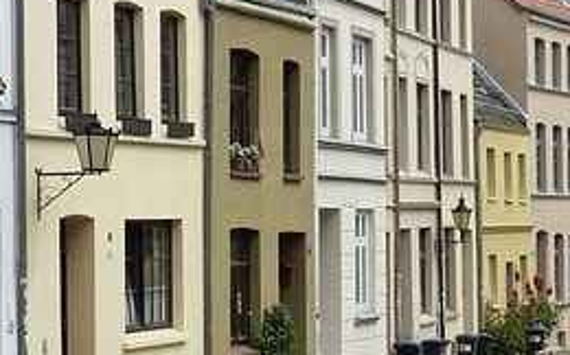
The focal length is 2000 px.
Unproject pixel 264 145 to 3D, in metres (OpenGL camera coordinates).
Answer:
(-0.29, 0.44, -27.67)

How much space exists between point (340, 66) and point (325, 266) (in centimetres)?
308

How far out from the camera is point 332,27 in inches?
1197

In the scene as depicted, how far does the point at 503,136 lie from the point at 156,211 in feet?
60.4

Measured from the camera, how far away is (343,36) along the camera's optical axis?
30.8 meters

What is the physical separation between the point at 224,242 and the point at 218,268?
44cm

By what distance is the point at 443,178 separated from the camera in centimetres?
3724

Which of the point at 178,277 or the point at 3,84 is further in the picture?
the point at 178,277

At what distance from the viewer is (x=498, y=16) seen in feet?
144

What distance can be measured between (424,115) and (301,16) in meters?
7.84

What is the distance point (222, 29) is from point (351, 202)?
19.7 ft

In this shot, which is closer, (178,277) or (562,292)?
(178,277)

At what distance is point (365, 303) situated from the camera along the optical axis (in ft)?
105

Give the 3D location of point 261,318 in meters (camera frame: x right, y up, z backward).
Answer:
(-0.32, -1.95, -27.50)

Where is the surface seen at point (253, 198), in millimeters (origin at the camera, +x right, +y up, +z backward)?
(-435, -285, -27349)

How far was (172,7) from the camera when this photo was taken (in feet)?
80.9

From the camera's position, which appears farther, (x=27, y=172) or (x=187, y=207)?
(x=187, y=207)

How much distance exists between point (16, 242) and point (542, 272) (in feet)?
82.7

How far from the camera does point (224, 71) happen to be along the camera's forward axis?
26.2m

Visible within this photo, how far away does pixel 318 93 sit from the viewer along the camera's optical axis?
2979cm

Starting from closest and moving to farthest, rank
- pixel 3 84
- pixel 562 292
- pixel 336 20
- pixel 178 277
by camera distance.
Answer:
pixel 3 84, pixel 178 277, pixel 336 20, pixel 562 292

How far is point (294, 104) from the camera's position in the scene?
28914 millimetres

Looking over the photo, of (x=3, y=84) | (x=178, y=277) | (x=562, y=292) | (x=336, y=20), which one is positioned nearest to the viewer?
(x=3, y=84)
